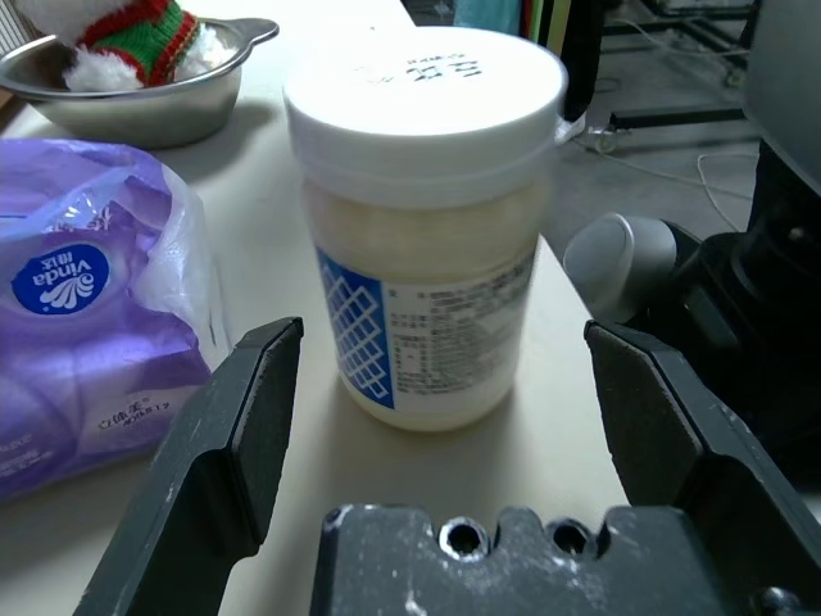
1. Tell me the actual length of the white bottle.
Maybe 101 millimeters.
2. Is the white bottle more than 30 millimeters in width? Reply YES or NO.
YES
3. Given the soft purple wrap and the toy, return the one closer to the camera.
The soft purple wrap, I think.
4. Which is the far one, the blue label at (58, 282) or the white bottle?
My answer is the blue label.
5. I'm wondering how far the metal bowl at (175, 114) is from the white bottle at (423, 127).
Around 232 millimeters.
